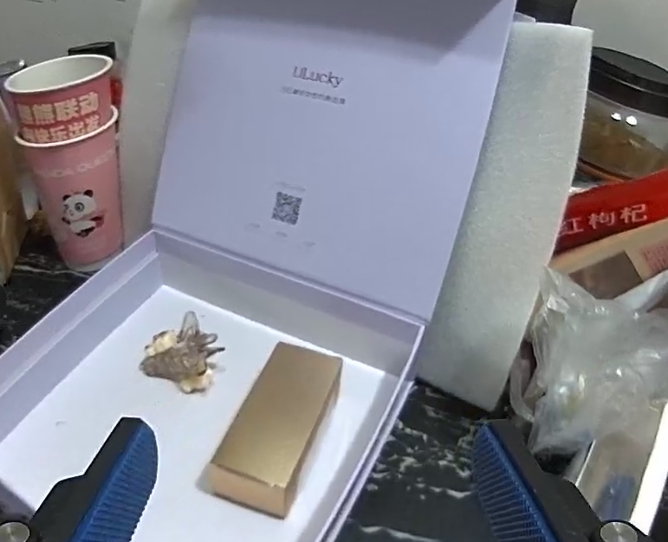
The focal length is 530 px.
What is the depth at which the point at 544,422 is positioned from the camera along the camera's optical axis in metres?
0.268

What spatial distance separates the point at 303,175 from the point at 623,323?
0.704ft

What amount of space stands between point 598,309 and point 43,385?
0.346 meters

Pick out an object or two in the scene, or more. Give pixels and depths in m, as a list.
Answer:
- small shell-like hair clip [181, 356]: 0.335 m
- open lilac gift box [340, 189]: 0.336 m
- gold rectangular box [276, 429]: 0.285 m

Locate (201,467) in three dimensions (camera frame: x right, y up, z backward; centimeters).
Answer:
(-8.0, -11.9, -30.2)

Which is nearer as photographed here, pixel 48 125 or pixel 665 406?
pixel 665 406

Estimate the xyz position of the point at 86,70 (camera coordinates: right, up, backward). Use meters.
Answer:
(-0.202, 0.166, -0.383)

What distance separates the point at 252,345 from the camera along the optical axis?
0.383 meters

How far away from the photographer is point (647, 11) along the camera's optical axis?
1.420 feet

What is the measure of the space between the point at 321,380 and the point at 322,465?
0.053m

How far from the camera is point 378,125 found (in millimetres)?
321

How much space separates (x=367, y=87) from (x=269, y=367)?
0.184 meters

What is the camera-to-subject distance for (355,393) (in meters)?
0.357

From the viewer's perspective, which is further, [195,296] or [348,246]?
[195,296]

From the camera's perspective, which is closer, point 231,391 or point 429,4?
point 429,4

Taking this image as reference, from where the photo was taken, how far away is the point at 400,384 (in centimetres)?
30.0

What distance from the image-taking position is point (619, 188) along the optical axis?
0.938ft

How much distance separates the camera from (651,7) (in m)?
0.429
